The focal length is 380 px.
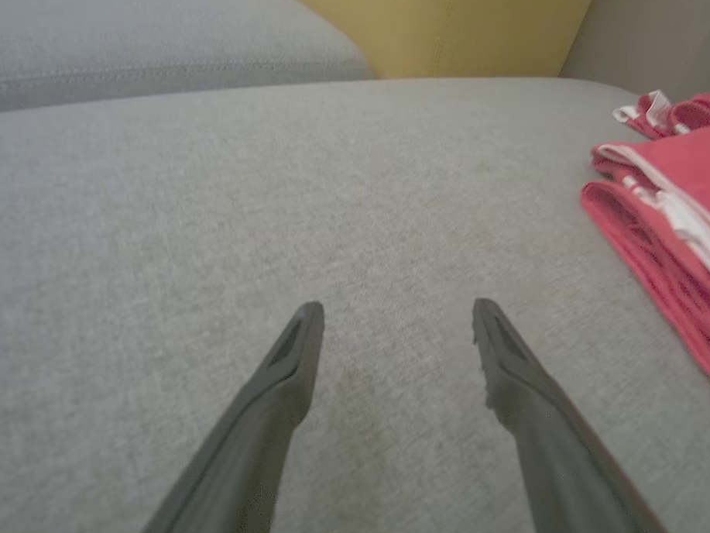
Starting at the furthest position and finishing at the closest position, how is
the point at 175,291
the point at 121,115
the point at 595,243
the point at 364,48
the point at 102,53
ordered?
1. the point at 364,48
2. the point at 102,53
3. the point at 121,115
4. the point at 595,243
5. the point at 175,291

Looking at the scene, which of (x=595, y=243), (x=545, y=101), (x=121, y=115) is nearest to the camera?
(x=595, y=243)

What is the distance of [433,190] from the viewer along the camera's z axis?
188 mm

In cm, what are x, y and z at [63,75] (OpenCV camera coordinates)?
(-26.8, -17.6, 37.1)

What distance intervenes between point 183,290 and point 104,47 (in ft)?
1.278

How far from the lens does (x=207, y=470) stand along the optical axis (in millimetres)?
61

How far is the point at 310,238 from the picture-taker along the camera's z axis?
6.02 inches

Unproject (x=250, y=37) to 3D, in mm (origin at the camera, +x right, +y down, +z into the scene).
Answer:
(-119, -263, 452)

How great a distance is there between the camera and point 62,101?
0.374 meters

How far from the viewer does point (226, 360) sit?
0.113 meters

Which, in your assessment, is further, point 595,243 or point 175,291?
point 595,243

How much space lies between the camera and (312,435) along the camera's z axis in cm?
10.0

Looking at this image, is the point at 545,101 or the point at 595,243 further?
the point at 545,101

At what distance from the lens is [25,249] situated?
13.7 cm

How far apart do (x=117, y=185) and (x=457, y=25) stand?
1.553 feet

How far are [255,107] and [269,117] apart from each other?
0.017 m

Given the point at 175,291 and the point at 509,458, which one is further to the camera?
the point at 175,291

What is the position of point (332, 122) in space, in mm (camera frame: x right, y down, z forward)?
(-13, -87, 235)

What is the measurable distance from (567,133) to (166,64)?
0.390m

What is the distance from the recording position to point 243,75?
17.33 inches

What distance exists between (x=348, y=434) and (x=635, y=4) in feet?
2.376

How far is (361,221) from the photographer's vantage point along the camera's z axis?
0.536ft
